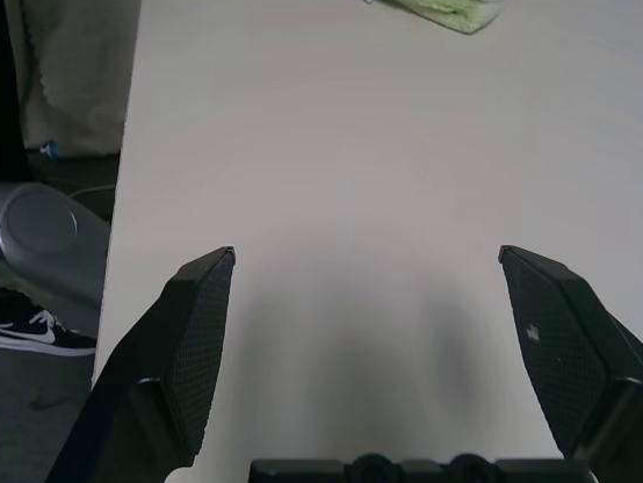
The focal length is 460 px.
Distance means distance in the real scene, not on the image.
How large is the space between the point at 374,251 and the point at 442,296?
40 millimetres

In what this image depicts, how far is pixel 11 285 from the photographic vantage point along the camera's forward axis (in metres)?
0.393

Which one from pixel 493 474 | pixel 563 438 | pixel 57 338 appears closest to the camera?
pixel 493 474

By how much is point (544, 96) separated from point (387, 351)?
0.760 ft

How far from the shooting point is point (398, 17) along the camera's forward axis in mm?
376

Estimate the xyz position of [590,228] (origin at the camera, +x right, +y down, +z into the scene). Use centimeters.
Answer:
(14.9, -0.7, 24.9)

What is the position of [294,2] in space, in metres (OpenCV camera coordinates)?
(-0.023, -0.198, 0.374)

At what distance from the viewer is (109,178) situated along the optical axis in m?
1.173

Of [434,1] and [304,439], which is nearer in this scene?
[304,439]

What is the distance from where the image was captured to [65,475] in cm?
6.4

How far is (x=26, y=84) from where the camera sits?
3.574 ft

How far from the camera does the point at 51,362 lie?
2.919 feet

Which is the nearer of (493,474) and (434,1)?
(493,474)

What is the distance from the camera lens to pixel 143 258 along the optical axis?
216 mm

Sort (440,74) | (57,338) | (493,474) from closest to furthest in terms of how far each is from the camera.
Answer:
(493,474) → (440,74) → (57,338)

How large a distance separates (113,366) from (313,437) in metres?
0.116

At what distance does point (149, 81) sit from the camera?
0.298 m

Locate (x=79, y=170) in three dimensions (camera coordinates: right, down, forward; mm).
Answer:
(-623, -184, 1174)

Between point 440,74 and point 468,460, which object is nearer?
point 468,460

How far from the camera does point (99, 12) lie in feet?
3.294

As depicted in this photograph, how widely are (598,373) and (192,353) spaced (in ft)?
0.250

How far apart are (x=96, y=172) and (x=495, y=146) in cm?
113.4

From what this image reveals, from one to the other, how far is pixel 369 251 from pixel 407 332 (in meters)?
0.046
